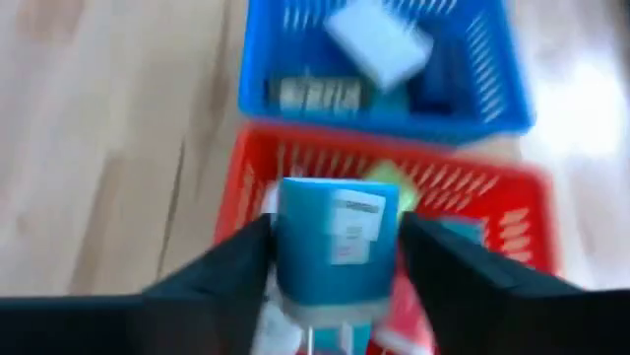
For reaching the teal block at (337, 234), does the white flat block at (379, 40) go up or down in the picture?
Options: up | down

down

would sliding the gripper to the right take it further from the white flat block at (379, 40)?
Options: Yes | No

No

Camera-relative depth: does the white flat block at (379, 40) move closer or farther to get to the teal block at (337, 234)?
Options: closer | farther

closer

